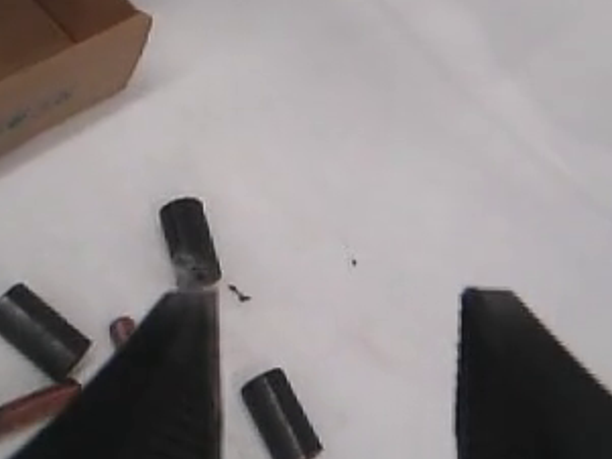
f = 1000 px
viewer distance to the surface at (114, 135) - 0.419 m
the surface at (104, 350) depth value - 0.375 m
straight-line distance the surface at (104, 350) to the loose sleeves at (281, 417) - 0.068 m
